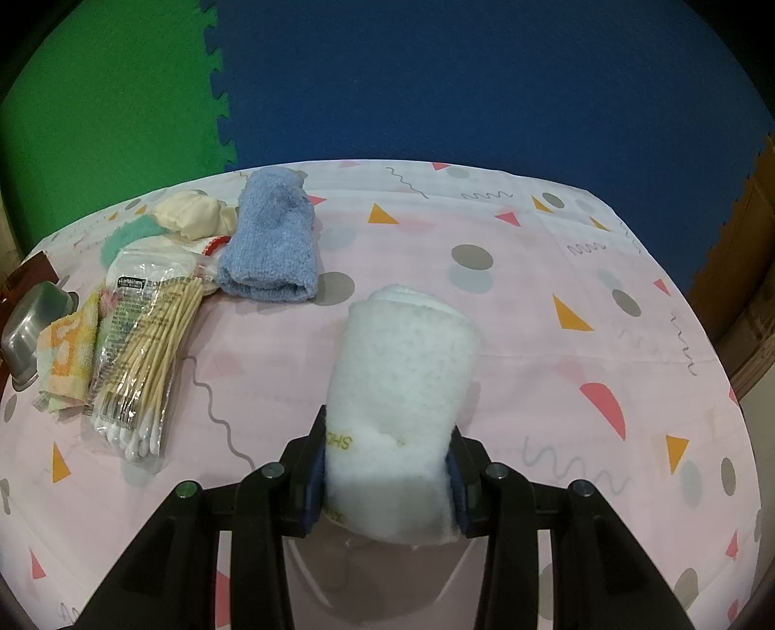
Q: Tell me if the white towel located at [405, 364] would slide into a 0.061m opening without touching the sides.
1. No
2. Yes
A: 2
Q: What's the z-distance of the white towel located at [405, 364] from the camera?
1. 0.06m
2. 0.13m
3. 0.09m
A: 3
